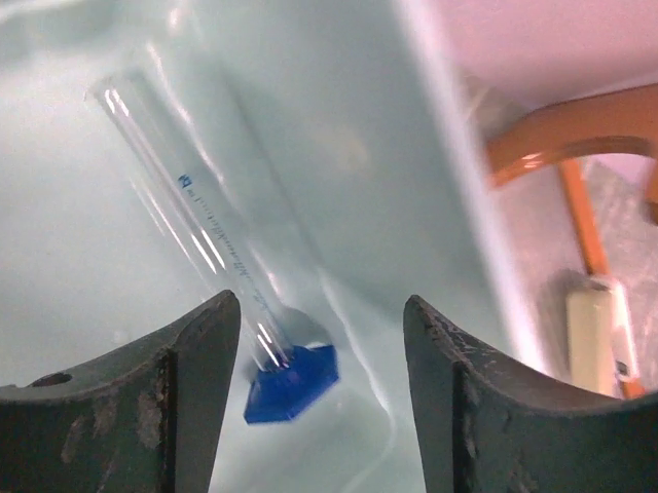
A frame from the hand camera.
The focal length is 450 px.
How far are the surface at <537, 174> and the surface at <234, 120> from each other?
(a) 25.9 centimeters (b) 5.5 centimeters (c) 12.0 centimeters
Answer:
a
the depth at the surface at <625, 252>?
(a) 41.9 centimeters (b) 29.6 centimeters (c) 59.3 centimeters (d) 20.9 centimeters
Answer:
a
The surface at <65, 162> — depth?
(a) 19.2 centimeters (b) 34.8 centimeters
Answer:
a
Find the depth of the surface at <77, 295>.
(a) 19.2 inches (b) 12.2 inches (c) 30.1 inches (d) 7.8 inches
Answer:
d
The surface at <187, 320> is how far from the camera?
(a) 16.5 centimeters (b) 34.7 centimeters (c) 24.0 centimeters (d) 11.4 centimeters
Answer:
d
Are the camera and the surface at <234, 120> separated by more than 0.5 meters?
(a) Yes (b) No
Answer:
b
